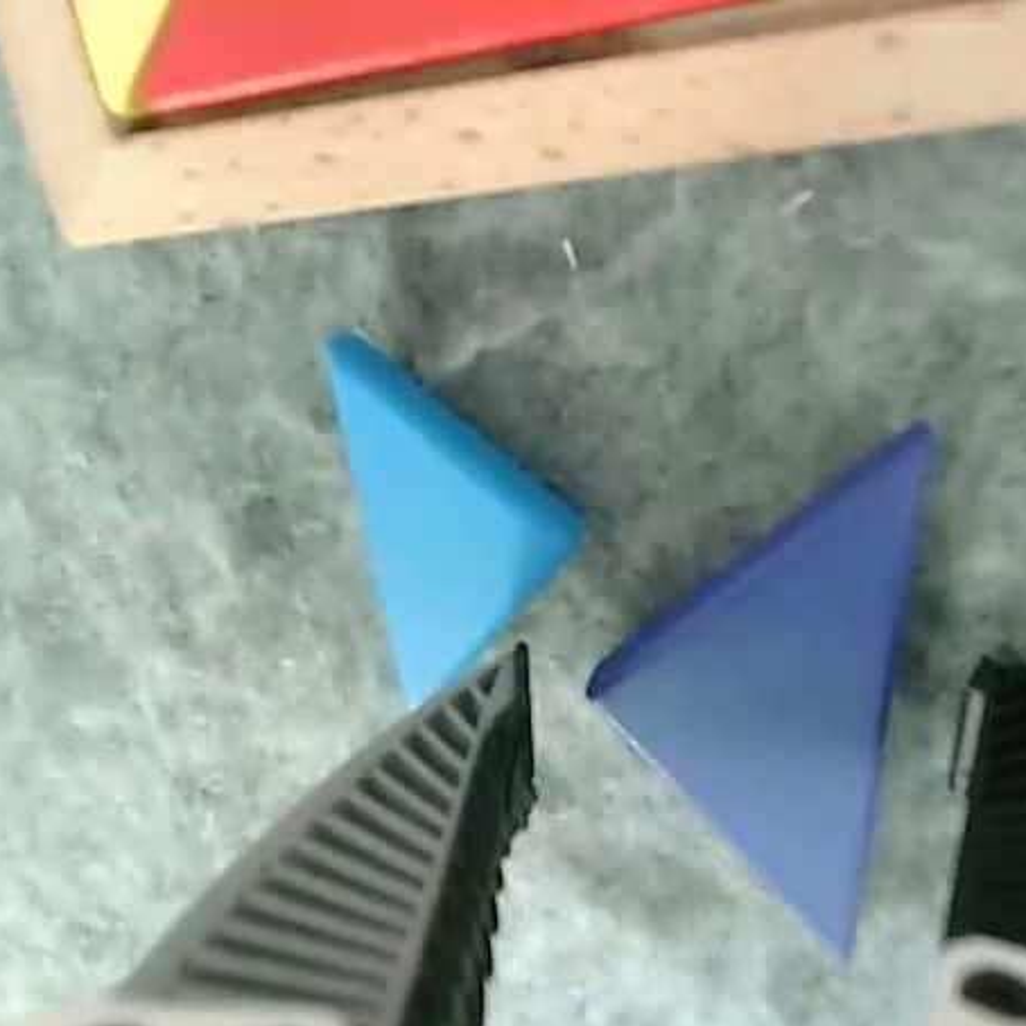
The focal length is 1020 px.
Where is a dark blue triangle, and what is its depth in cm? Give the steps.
Location: (753, 690)
Edges: (619, 646), (889, 690)
Span in pixels = √((889 − 619)² + (690 − 646)²) = 274 px
Real span ≈ 3.2 cm
Distance = focal length × real span / span in pixels = 1020 × 3.2 / 274 = 11.9 cm
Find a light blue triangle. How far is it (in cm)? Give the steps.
Location: (471, 536)
Edges: (363, 522), (537, 479)
Span in pixels = √((537 − 363)² + (522 − 479)²) = 179 px
Real span ≈ 2.1 cm
Distance = focal length × real span / span in pixels = 1020 × 2.1 / 179 = 12.0 cm
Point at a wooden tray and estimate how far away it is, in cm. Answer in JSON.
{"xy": [767, 77], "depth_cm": 9.7}
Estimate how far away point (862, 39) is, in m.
0.094
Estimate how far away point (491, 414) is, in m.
0.117
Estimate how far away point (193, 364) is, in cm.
12.1
